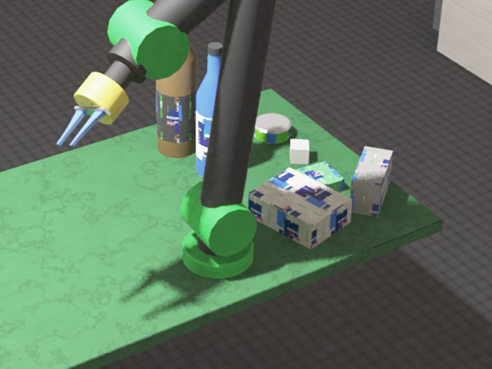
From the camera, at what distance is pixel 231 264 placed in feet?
8.196

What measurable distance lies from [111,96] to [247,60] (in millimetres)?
251

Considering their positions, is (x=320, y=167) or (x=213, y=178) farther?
(x=320, y=167)

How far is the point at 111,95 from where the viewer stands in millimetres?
2242

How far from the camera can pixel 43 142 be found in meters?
4.268

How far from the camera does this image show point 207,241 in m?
2.457

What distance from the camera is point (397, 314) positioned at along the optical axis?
141.07 inches

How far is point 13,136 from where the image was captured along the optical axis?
4.295 meters

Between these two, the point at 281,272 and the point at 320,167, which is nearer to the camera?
the point at 281,272

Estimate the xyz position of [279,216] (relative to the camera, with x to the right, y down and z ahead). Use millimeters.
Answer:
(67, 64, 2620)

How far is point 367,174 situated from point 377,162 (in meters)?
0.051

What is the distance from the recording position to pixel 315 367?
3.397 metres

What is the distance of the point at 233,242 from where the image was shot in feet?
8.152

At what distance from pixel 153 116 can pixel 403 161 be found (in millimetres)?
859

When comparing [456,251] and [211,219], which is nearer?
[211,219]

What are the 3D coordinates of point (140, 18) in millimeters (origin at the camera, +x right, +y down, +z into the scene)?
(-184, -289, 2283)

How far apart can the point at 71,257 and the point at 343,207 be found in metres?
0.549
